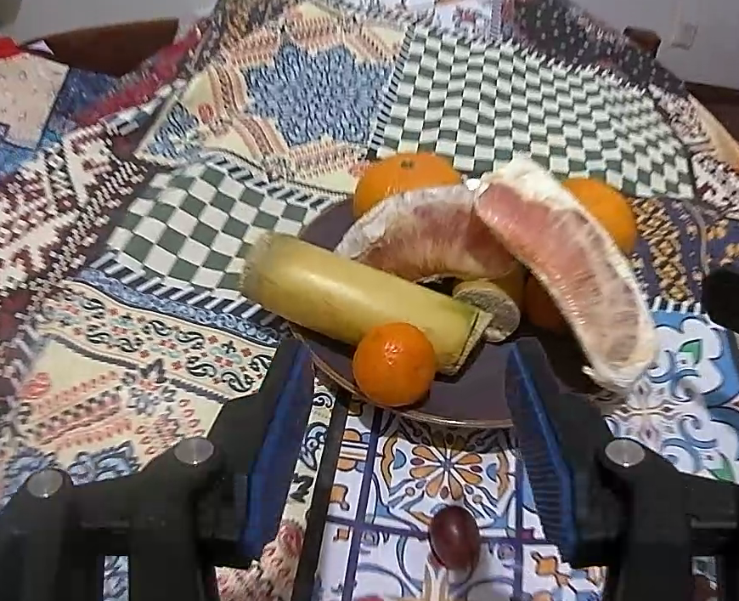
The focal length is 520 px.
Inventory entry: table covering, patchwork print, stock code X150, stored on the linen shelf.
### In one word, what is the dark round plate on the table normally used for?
Serving

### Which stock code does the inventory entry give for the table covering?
The stock code given is X150.

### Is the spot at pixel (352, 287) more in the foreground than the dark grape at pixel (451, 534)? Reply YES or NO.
NO

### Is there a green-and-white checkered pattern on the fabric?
Yes, there is.

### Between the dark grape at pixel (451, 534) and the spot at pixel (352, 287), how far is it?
112 mm

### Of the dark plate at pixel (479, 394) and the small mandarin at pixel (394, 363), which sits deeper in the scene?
the dark plate

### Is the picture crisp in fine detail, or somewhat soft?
The picture is somewhat soft, with fine details smeared.

